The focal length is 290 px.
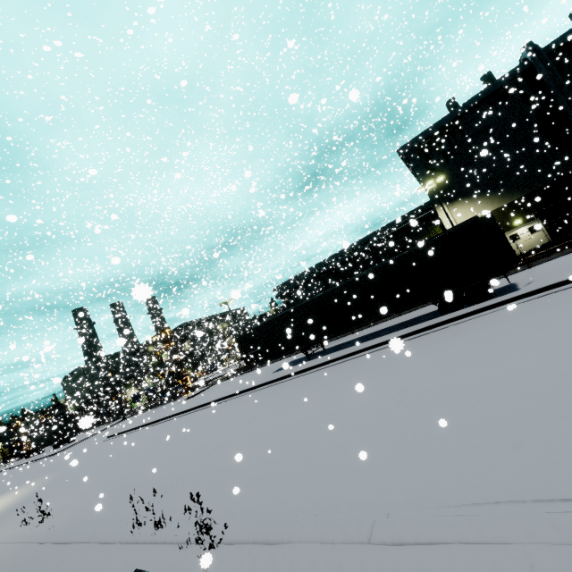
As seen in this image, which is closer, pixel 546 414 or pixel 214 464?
pixel 546 414

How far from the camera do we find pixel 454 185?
30.2 meters

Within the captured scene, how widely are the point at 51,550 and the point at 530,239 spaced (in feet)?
122

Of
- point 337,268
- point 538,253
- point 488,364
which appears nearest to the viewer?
point 488,364

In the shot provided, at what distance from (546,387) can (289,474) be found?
5.10 m

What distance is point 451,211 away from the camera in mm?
30609

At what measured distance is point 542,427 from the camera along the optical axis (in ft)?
13.5

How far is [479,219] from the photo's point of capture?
42.0 ft

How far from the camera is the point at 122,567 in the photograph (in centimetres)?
478

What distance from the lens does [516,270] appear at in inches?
721

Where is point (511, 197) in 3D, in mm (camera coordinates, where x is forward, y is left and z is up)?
(27844, -21970, 8571)

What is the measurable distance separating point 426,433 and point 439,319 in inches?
380

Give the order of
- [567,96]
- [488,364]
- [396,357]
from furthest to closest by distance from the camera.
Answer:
[567,96] > [396,357] > [488,364]

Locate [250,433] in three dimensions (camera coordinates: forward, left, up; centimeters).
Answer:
(988, 122, -511)

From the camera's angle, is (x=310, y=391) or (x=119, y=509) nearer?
(x=119, y=509)

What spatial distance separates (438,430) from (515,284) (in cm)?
1233

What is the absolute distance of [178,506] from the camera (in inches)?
267

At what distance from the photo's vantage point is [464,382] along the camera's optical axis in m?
6.60

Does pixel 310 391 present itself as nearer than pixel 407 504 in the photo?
No

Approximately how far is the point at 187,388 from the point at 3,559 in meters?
29.6

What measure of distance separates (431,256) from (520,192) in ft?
71.3

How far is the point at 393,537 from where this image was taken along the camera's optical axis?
120 inches

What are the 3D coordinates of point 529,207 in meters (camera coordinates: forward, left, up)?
(27.23, -23.19, 7.45)
